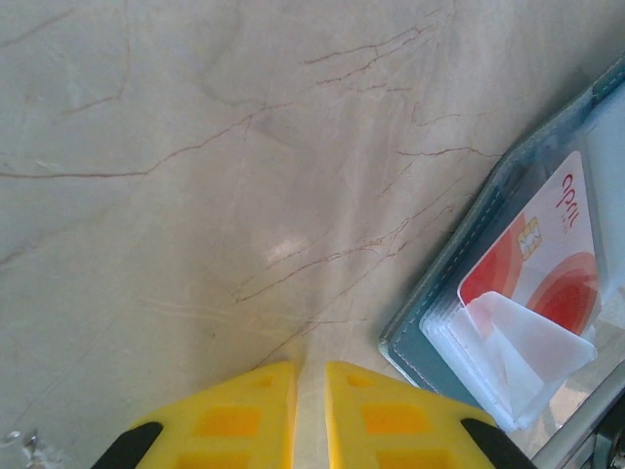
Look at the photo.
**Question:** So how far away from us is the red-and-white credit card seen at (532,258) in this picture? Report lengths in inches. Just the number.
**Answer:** 4.4

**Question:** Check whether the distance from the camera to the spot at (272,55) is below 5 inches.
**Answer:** yes

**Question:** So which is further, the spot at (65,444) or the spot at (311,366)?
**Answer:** spot at (311,366)

